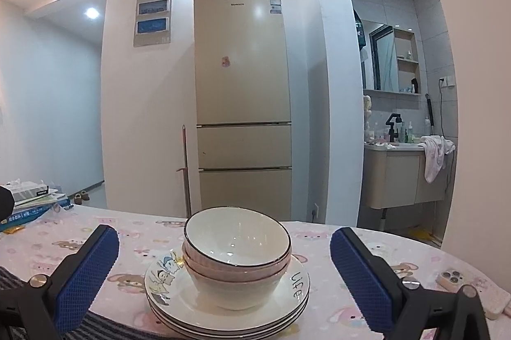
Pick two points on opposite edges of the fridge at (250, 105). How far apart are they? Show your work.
True size ≈ 50.7 cm
Edges: (196, 107), (289, 104)
Apparent size = sqrt((289 - 196)^2 + (107 - 104)^2) = 93 px
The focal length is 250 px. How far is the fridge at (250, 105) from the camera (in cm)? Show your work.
Depth = focal length * true size / apparent size = 250 * 50.7 / 93 = 136.3 cm
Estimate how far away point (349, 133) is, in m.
1.370
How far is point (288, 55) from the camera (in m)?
1.779
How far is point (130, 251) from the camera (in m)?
0.434
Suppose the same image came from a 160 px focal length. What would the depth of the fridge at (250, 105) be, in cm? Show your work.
Depth = focal length * true size / apparent size = 160 * 50.7 / 93 = 87.2 cm
